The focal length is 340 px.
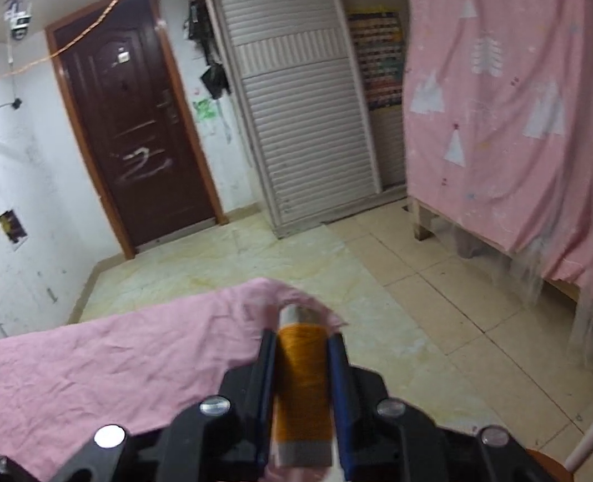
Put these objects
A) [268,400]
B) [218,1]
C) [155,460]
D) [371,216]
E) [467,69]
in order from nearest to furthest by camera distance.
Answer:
1. [155,460]
2. [268,400]
3. [467,69]
4. [218,1]
5. [371,216]

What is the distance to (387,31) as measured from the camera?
74.70 inches

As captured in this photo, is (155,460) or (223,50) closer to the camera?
(155,460)

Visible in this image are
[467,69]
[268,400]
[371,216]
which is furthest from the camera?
[371,216]

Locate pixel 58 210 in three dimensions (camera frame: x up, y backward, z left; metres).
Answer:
(0.259, -2.128, 1.804)

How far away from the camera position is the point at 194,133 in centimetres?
237.5

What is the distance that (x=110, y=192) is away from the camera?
7.880 ft

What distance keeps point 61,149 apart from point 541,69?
2.907 metres

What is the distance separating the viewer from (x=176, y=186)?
2545mm

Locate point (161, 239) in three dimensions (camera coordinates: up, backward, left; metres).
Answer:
(0.022, -2.669, 1.113)

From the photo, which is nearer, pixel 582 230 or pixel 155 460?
pixel 155 460

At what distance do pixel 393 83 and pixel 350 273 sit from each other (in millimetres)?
1325

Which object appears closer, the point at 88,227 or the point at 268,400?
the point at 268,400

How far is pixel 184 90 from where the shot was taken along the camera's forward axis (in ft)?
7.345

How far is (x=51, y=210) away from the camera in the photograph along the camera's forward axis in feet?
6.661

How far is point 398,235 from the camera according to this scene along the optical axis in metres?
1.909

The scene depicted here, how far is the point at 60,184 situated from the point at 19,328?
4.430 feet

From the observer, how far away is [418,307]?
1.360 meters

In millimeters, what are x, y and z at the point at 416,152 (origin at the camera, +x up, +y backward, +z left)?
(433, -1544, -574)

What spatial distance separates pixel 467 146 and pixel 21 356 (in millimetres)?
1492

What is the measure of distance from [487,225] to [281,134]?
1.266 m

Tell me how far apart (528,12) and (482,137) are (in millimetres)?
545

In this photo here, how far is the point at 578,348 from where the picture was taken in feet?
2.680
